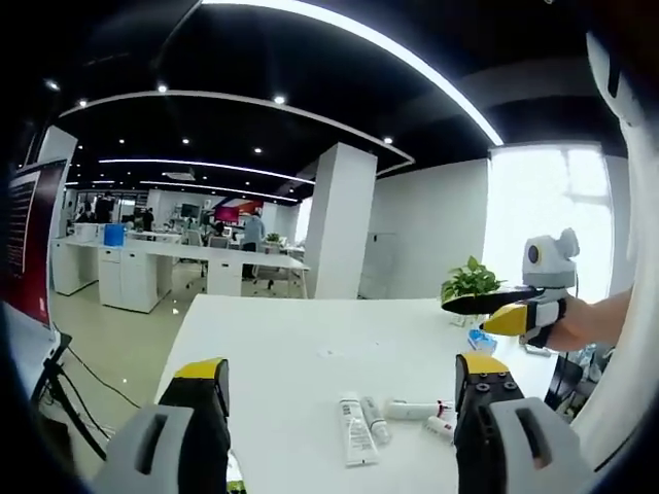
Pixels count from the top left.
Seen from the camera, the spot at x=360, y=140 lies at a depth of 287.6 centimeters.
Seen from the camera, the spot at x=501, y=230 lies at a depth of 203.2 centimeters.
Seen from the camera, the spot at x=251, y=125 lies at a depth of 267.5 centimeters.
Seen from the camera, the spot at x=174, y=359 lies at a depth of 39.7 centimeters.
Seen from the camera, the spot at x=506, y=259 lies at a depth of 196.5 centimeters.
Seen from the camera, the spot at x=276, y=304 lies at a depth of 102.7 centimeters.
